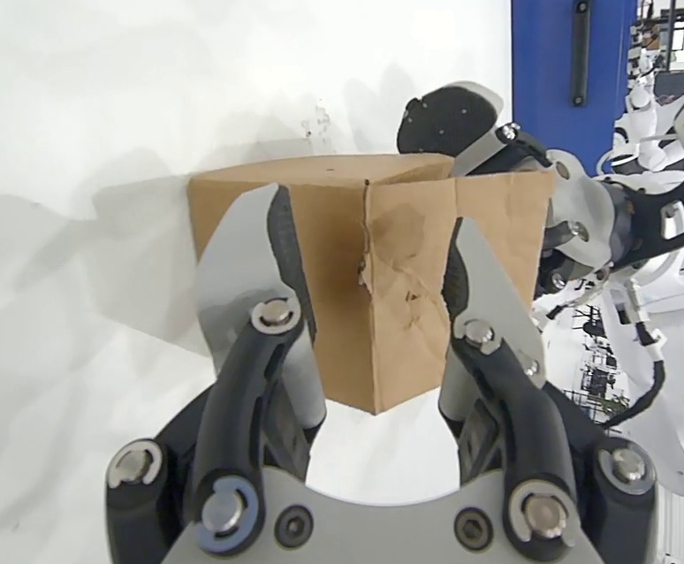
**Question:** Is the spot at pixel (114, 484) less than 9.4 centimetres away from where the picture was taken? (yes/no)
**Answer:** Yes

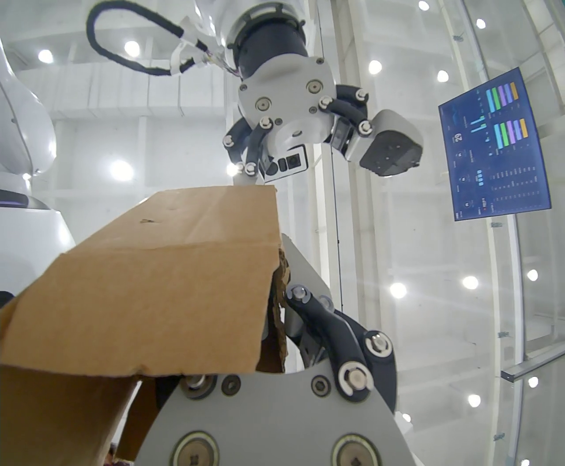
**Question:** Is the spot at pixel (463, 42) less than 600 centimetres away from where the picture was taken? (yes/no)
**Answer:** Yes

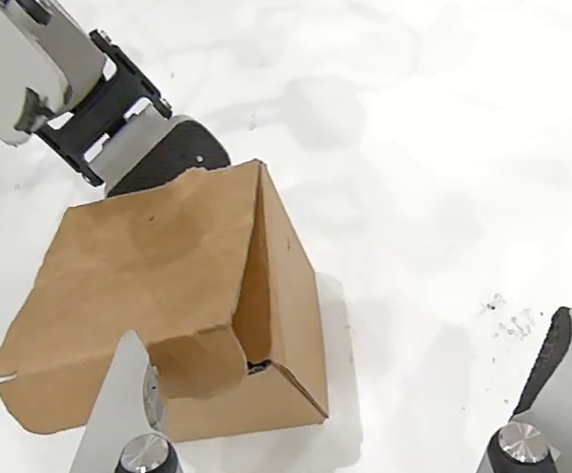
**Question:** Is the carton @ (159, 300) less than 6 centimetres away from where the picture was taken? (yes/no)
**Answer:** No

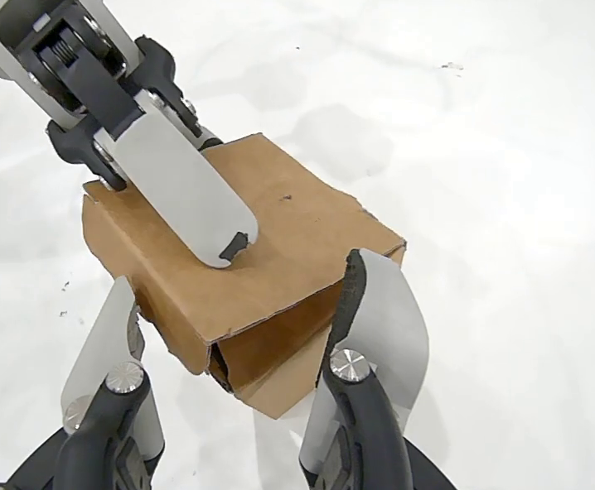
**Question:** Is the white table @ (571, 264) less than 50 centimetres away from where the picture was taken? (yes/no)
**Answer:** Yes

